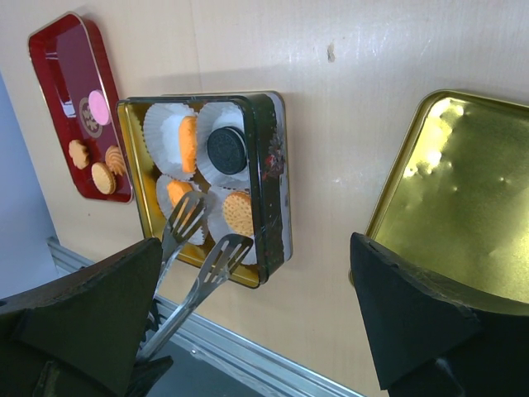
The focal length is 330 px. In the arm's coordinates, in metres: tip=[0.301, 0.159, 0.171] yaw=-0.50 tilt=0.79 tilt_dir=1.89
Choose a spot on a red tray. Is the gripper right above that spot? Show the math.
Red tray: pixel (67, 49)
Where the gripper would land: (367, 172)
Error right in the picture ≈ -0.416 m
Error up in the picture ≈ 0.110 m
Picture right, in the arm's axes = (cos(yaw), sin(yaw)) = (cos(-0.50), sin(-0.50)) = (0.878, -0.479)
Picture up, in the arm's axes = (-sin(yaw), cos(yaw)) = (0.479, 0.878)
Move = error right * picture right + error up * picture up = -0.416 * (0.878, -0.479) + 0.110 * (0.479, 0.878) = (-0.313, 0.296) m
Target = tip + move = (0.301, 0.159) + (-0.313, 0.296) = (-0.012, 0.455) m
Length of the move = sqrt((-0.313)^2 + 0.296^2) = 0.431 m
Lined up (within 0.02 m)? 0.431 >= 0.02, so no
